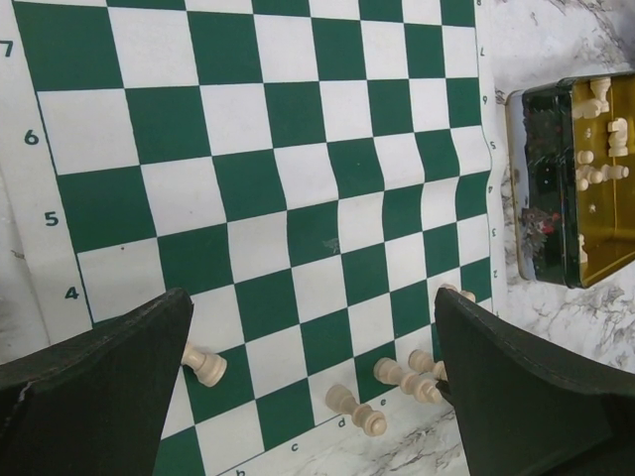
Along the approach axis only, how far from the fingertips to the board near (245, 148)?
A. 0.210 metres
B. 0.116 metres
B. 0.116 metres
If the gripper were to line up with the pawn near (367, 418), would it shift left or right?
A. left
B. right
B. right
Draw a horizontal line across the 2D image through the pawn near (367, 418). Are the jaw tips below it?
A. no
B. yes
A. no
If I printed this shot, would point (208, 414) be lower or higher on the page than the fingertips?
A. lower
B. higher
A. lower
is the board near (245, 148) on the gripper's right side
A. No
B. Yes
A. No
